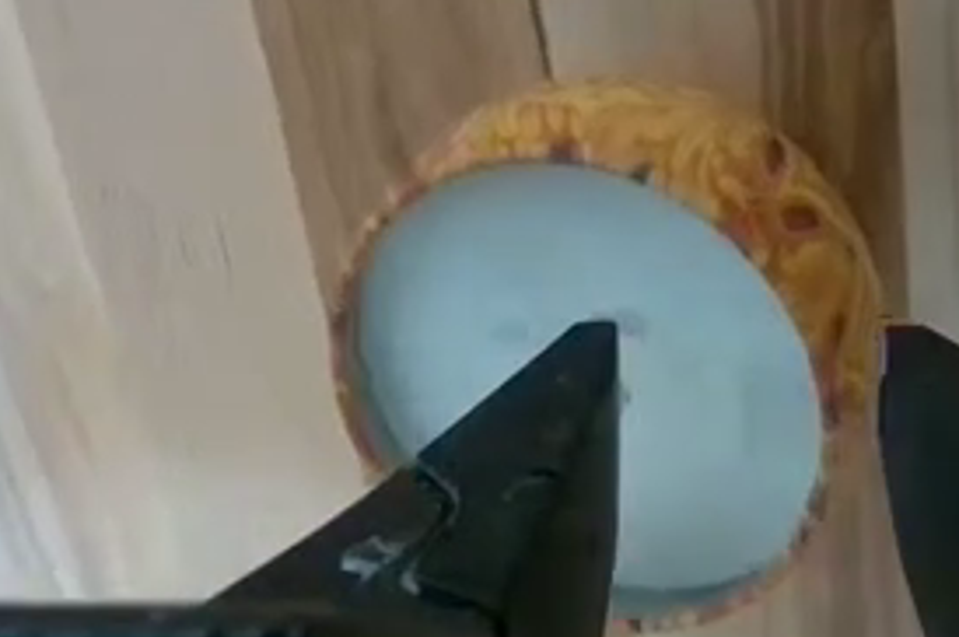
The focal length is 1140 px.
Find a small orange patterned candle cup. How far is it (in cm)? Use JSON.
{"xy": [614, 204], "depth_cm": 10.8}
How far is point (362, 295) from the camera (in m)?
0.118
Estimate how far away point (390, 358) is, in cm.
12.0
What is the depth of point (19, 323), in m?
0.199
